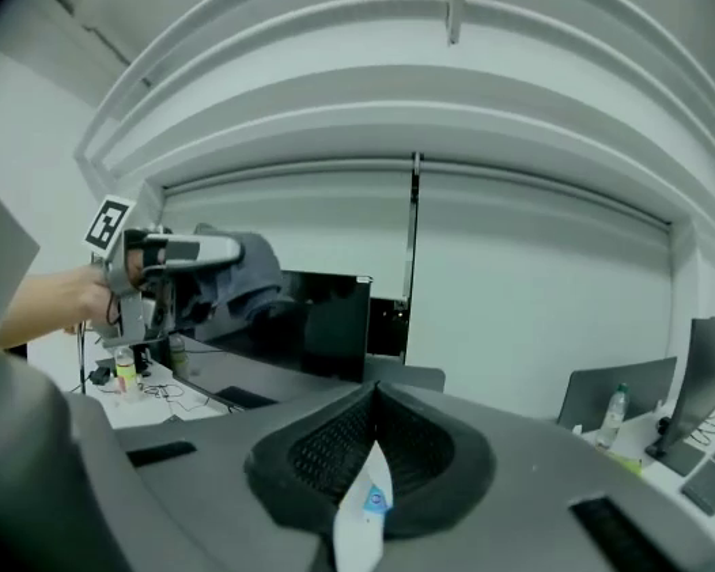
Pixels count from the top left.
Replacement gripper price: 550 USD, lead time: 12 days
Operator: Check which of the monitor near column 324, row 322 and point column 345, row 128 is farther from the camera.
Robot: Point column 345, row 128.
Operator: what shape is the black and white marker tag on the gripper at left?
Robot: Square
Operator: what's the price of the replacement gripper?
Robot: 550 USD
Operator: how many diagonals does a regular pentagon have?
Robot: Five diagonals
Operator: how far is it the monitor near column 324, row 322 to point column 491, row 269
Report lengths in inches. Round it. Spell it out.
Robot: Twenty-six inches.
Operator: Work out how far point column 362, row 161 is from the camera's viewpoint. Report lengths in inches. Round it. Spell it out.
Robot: Thirty-two inches.
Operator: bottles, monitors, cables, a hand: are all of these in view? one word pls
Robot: Yes
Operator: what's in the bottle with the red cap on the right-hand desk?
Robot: The cap on the right-hand bottle is green, not red.
